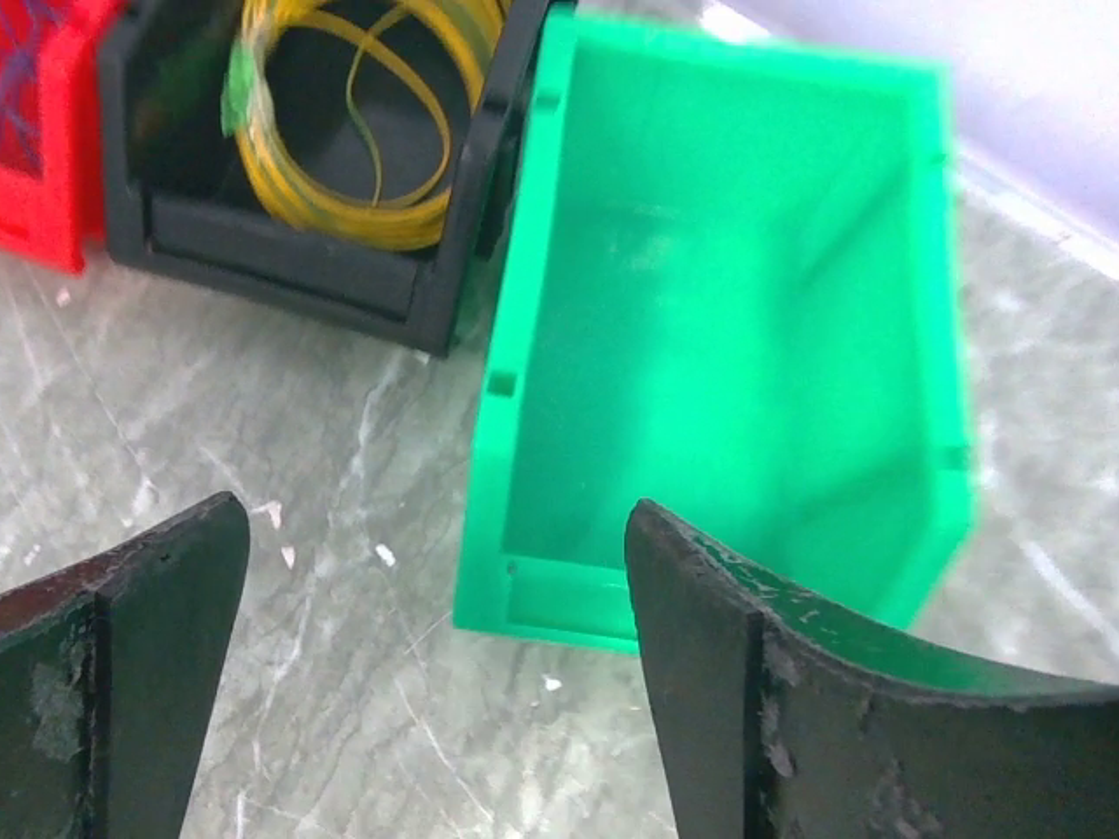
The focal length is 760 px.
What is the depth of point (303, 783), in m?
0.228
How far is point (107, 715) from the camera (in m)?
0.091
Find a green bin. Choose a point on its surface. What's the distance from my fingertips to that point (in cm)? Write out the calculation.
Where the fingertips would meet: pixel (433, 513), depth ~ 14.9 cm
Green bin: pixel (721, 376), depth ~ 27.2 cm
Ahead = object depth - fingertip depth = 27.2 - 14.9 = 12.3 cm
Right of the fingertips ~ 9.8 cm
Down from the fingertips ~ -3.5 cm
Total distance = sqrt(ahead**2 + right**2 + down**2) = sqrt(12.3**2 + 9.8**2 + (-3.5)**2) = 16.1 cm
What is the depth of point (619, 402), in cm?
26.8
